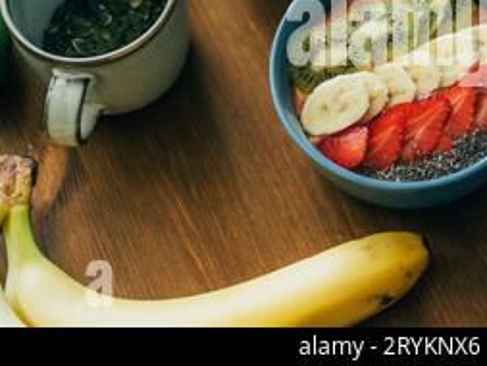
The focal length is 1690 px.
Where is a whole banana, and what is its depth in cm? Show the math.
Location: (237, 305)
Opposite edges: (6, 293), (418, 278)
Size in pixels = sqrt((418 - 6)^2 + (293 - 278)^2) = 412 px
True size ≈ 18.8 cm
Distance from the camera = focal length * true size / size in pixels = 1690 * 18.8 / 412 = 77.1 cm
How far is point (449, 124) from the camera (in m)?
0.790
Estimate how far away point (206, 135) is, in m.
0.829
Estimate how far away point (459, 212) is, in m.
0.805
